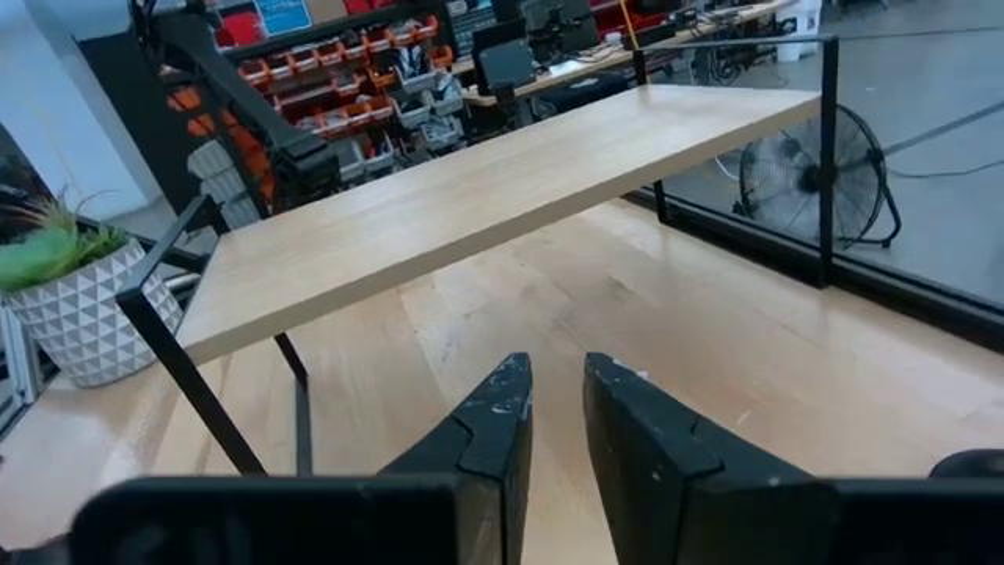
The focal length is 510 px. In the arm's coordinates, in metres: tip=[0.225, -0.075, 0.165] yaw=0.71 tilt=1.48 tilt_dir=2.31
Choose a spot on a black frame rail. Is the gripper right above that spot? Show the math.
Black frame rail: pixel (200, 214)
Going straight down, the gripper lands: below the image
Offset right in the image: about -0.240 m
Offset up in the image: about 0.263 m
Image right, in the arm's axes = (cos(yaw), sin(yaw)) = (cos(0.71), sin(0.71)) = (0.758, 0.652)
Image up, in the arm's axes = (-sin(yaw), cos(yaw)) = (-0.652, 0.758)
Move = offset right * image right + offset up * image up = -0.240 * (0.758, 0.652) + 0.263 * (-0.652, 0.758) = (-0.353, 0.043) m
Target = tip + move = (0.225, -0.075) + (-0.353, 0.043) = (-0.128, -0.032) m
Length of the move = sqrt((-0.353)^2 + 0.043^2) = 0.356 m
Lined up (within 0.02 m)? 0.356 >= 0.02, so no
